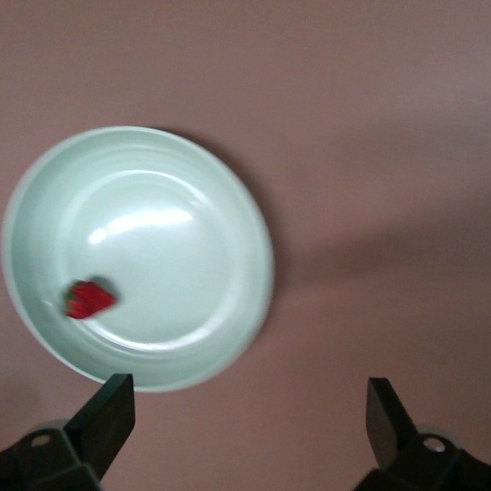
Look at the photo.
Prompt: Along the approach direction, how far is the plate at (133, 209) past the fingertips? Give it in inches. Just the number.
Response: 5.8

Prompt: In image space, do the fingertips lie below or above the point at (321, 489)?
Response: above

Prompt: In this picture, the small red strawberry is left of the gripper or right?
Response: left

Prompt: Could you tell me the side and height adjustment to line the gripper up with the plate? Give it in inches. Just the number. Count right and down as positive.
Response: -3.9, -3.2

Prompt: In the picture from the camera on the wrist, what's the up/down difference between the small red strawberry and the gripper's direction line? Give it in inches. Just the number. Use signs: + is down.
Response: -0.5

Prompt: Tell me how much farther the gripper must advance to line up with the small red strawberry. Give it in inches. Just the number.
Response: 5.2

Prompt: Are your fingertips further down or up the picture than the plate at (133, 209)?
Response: down

